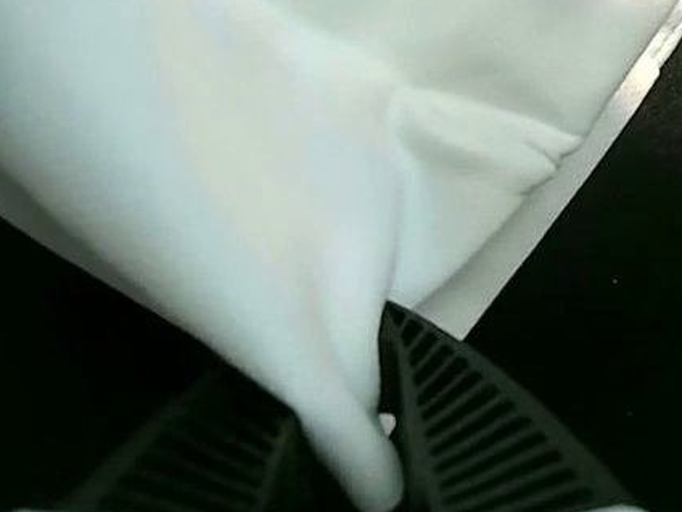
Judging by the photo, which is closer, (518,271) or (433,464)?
(433,464)

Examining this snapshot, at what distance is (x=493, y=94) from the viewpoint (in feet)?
0.452

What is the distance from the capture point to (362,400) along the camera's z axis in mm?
121

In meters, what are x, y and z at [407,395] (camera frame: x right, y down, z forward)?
(0.010, 0.020, 0.108)

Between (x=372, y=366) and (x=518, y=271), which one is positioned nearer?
(x=372, y=366)

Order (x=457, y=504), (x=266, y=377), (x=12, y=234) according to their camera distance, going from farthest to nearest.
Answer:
(x=12, y=234), (x=266, y=377), (x=457, y=504)

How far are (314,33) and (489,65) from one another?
3.4cm

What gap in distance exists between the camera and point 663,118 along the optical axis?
0.534 ft

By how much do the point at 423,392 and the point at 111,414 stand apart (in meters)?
0.081

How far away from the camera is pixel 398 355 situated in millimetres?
117

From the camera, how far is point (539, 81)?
137 mm

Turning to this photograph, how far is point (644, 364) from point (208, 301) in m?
0.111

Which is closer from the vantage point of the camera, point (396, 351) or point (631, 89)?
point (396, 351)

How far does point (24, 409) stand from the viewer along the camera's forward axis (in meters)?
0.159

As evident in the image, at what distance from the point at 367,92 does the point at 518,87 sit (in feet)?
0.098

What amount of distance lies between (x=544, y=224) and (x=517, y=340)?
2.7 centimetres

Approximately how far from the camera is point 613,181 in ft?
0.535

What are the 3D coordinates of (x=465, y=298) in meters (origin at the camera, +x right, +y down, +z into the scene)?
(0.027, 0.009, 0.156)

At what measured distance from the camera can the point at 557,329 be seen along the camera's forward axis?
16.7 cm

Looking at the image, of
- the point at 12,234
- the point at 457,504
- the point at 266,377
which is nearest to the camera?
the point at 457,504

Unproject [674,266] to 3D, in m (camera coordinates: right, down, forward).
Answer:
(0.078, 0.003, 0.168)

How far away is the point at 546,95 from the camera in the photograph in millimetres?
139
